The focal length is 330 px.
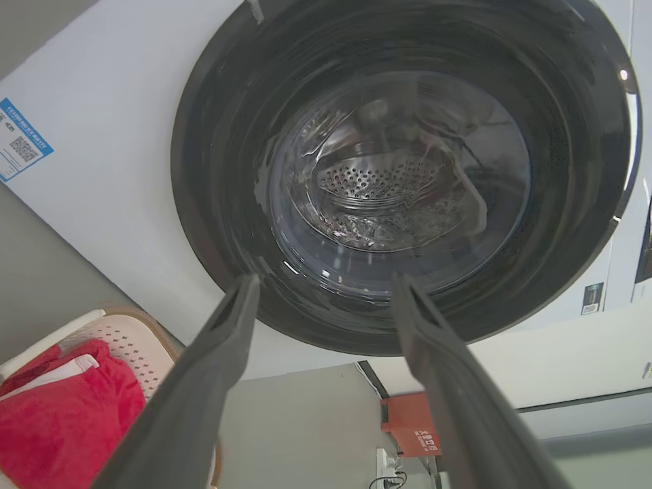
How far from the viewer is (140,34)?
0.964 feet

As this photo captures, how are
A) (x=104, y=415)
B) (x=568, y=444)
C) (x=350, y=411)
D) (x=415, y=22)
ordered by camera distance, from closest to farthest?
(x=415, y=22)
(x=104, y=415)
(x=350, y=411)
(x=568, y=444)

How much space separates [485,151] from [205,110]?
11.41 inches

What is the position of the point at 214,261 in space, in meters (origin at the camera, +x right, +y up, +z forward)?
(-0.140, -0.022, 0.413)

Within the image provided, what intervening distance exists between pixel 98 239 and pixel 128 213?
77 millimetres

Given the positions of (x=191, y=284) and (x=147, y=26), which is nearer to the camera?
(x=147, y=26)

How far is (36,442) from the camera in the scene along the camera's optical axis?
0.316 meters

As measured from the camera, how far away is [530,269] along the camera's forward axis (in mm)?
398

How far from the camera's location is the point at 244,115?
318mm

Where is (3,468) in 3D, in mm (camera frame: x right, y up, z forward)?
(-300, -209, 292)

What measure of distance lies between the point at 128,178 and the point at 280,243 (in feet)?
0.642

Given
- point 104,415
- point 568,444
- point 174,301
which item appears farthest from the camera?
point 568,444

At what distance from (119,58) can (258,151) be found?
0.517ft

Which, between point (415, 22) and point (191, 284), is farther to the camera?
point (191, 284)

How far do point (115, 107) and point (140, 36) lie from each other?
81 millimetres

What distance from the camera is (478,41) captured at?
26.6 centimetres

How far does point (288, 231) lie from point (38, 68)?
31.4cm

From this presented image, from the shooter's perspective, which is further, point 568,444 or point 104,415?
point 568,444

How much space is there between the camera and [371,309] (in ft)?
1.536

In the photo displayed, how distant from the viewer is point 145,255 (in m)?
0.460

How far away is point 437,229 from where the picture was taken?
0.436m

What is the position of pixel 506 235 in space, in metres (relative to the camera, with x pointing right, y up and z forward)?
(0.219, 0.011, 0.394)

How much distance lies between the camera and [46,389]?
13.53 inches
